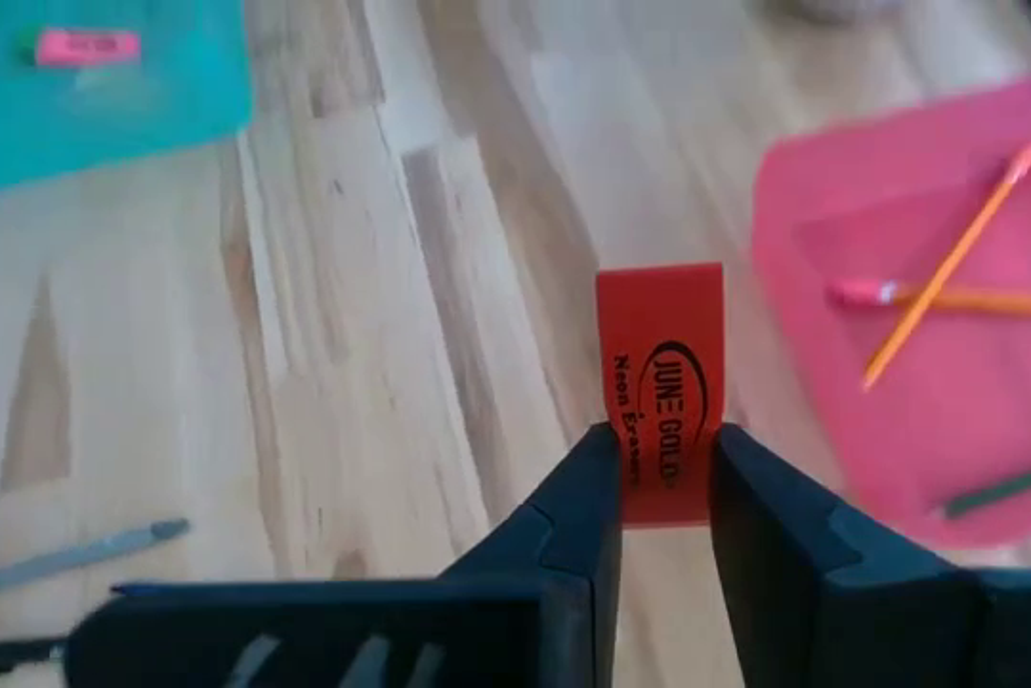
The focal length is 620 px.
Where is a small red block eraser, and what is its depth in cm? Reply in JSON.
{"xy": [657, 390], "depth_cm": 9.9}
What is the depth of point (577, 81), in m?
0.369
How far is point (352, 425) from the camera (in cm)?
29.6
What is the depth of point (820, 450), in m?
0.296
